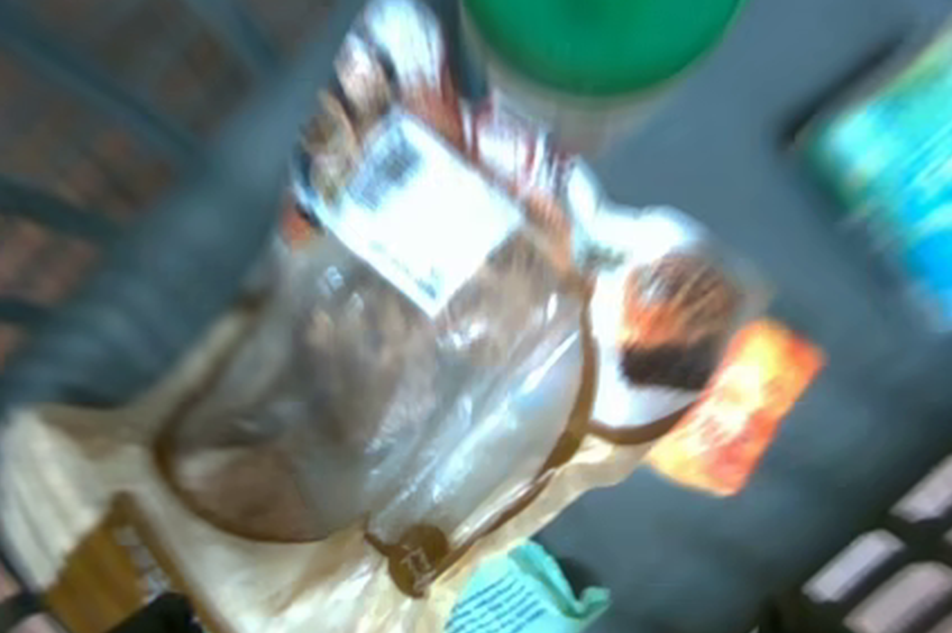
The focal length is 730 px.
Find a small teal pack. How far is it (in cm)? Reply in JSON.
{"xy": [946, 153], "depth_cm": 20.2}
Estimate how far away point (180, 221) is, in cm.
24.1
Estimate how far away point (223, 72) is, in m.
0.206
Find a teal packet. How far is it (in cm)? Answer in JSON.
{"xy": [522, 618], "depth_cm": 22.3}
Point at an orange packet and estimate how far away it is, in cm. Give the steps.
Pixel: (708, 454)
Edge pixels: (686, 483), (788, 330)
Apparent size = √((788 − 686)² + (483 − 330)²) = 184 px
True size ≈ 5.4 cm
Depth = focal length × true size ÷ apparent size = 730 × 5.4 ÷ 184 = 21.4 cm
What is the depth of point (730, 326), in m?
0.214
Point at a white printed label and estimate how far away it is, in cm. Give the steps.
Pixel: (423, 218)
Edge pixels: (363, 165), (479, 268)
Apparent size = √((479 − 363)² + (268 − 165)²) = 155 px
True size ≈ 4.6 cm
Depth = focal length × true size ÷ apparent size = 730 × 4.6 ÷ 155 = 21.7 cm
